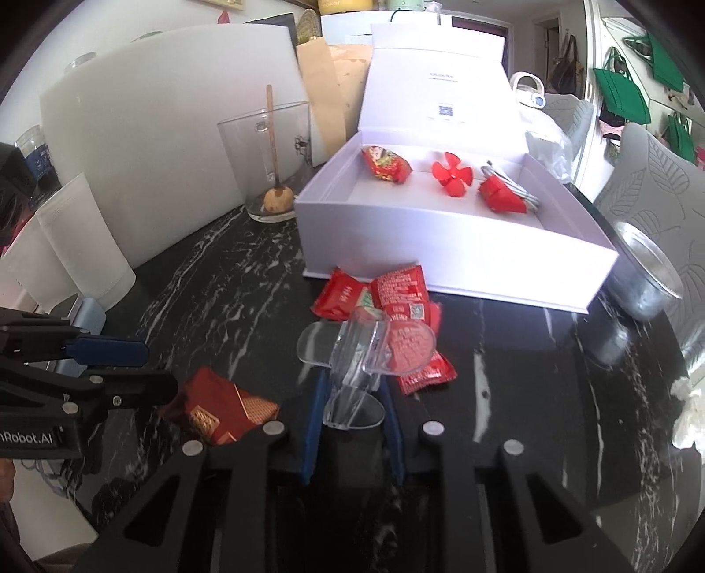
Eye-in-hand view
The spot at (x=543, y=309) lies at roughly 6.3 inches from the camera.
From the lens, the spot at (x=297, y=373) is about 5.6 inches away.
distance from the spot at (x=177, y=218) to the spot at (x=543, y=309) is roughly 13.7 inches
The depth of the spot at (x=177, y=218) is 9.4 inches.
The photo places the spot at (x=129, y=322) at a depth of 6.9 inches.
